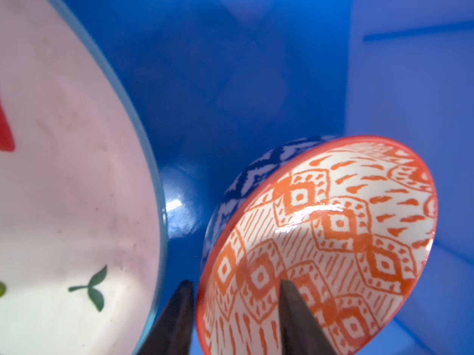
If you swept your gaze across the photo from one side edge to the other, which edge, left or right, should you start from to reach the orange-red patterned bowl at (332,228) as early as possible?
right

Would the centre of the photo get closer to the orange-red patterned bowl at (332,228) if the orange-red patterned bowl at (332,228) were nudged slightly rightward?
no

